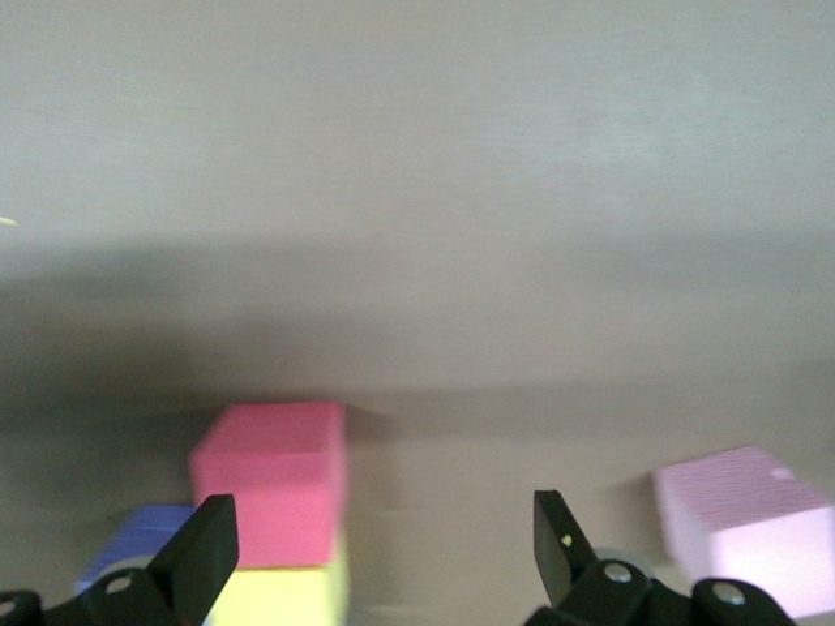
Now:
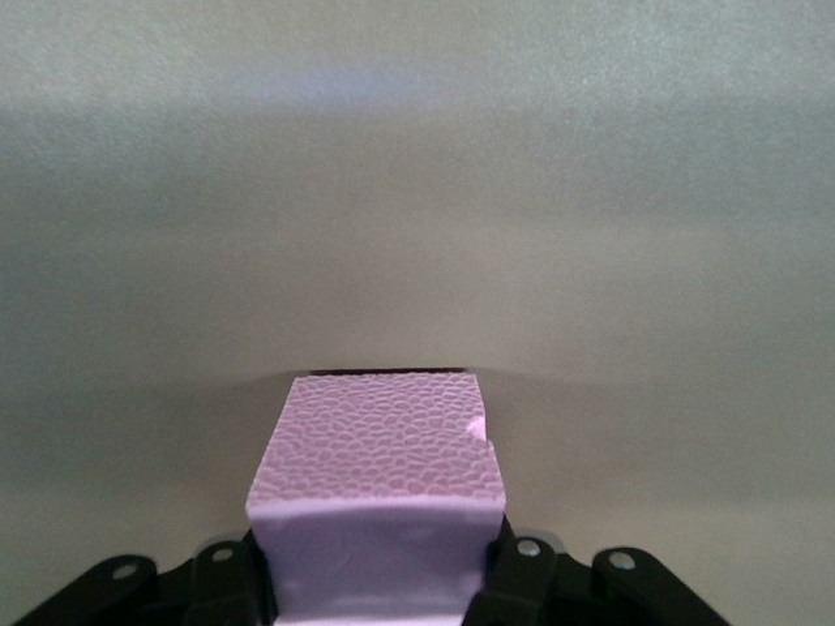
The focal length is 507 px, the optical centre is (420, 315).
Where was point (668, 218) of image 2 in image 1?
[443, 187]
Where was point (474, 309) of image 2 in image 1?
[331, 246]
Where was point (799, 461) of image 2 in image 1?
[561, 354]
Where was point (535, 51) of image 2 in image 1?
[353, 94]
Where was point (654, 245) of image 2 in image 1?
[437, 204]
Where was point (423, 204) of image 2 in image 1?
[296, 180]
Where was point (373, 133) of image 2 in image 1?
[265, 139]
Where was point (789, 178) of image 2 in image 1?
[510, 162]
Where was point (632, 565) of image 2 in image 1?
on the gripper
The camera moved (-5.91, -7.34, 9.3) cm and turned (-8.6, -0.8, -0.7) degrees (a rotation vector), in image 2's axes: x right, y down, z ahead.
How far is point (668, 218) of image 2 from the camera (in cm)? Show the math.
Same point in image 1: (443, 187)
Lens distortion: small
With the camera's turn undone = (443, 187) rotated by (8.6, 0.8, 0.7) degrees = (454, 102)
Disparity in x = 454 - 668 = -214 px
Pixels from centre = 454 - 420 = 34 px
Depth = (focal length × move right - pixels from centre × move ahead) / disparity = (507 × (-5.91) - 34 × 9.3) / (-214) = (-2996.37 - 316.2) / (-214) = -3312.57 / (-214) = 15.5 cm
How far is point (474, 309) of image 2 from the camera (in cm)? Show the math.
Same point in image 1: (331, 246)
Lens distortion: small
With the camera's turn undone = (331, 246) rotated by (8.6, 0.8, 0.7) degrees = (337, 165)
Disparity in y = 165 - 309 = -144 px
Pixels from centre = 165 - 315 = -150 px
Depth = (focal length × move down - pixels from centre × move ahead) / disparity = (507 × (-7.34) - (-150) × 9.3) / (-144) = (-3721.38 - (-1395)) / (-144) = -2326.38 / (-144) = 16.2 cm
